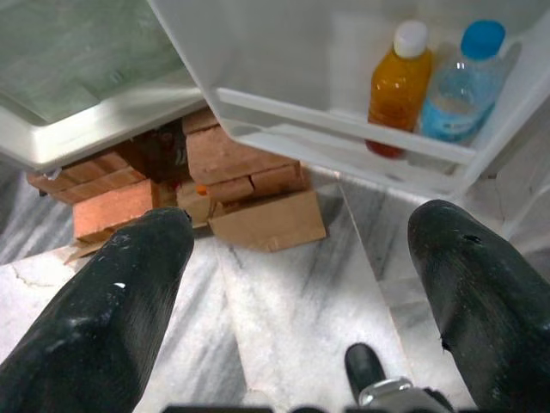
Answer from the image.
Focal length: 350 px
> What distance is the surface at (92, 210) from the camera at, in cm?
80.4 cm
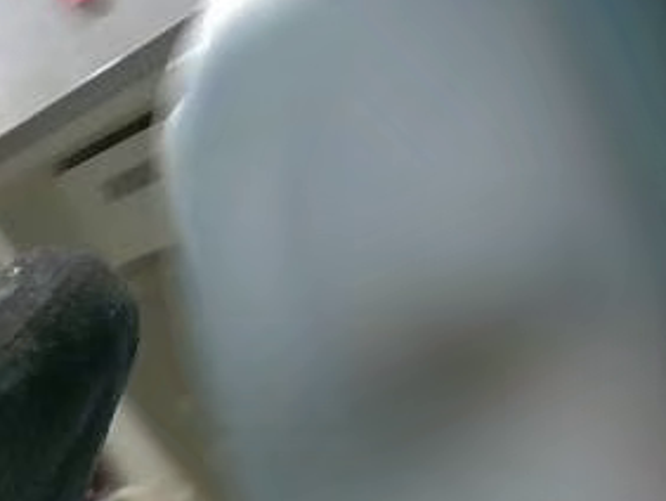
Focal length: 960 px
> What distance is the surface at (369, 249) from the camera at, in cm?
13.3 cm
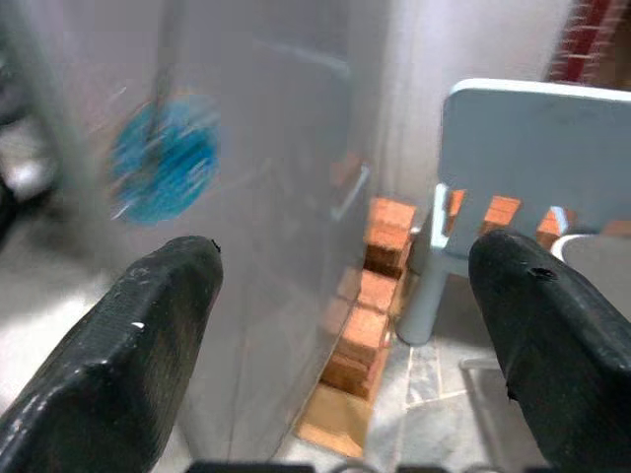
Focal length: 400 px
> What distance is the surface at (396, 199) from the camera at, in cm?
112.0 cm
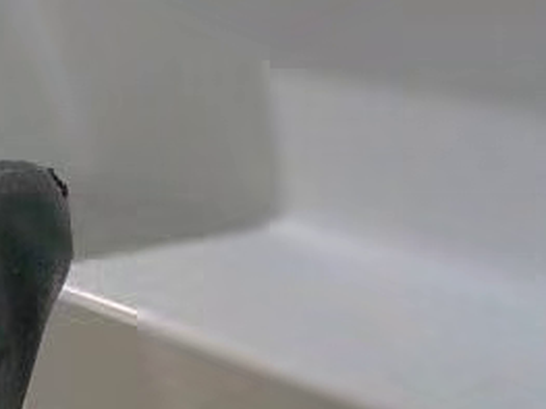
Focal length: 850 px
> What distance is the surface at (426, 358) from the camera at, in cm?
31.6 cm
